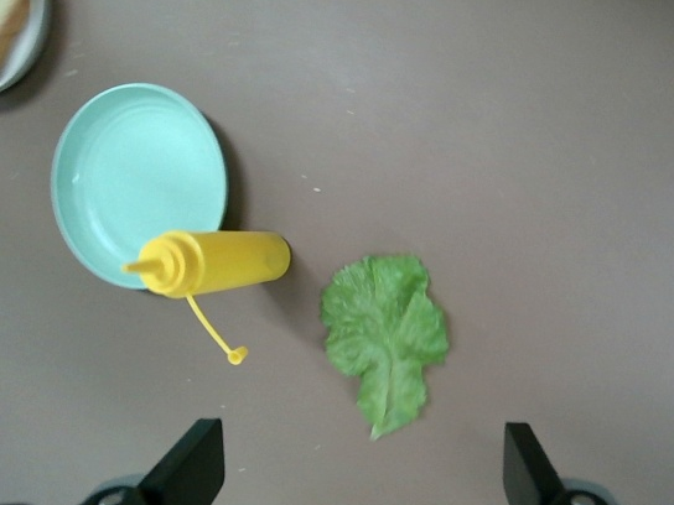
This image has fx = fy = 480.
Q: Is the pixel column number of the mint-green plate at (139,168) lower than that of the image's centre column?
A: yes
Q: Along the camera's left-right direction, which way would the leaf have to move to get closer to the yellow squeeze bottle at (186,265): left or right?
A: left
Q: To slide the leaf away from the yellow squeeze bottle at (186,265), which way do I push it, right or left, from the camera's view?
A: right
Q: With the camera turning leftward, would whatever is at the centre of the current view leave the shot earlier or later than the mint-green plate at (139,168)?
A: earlier
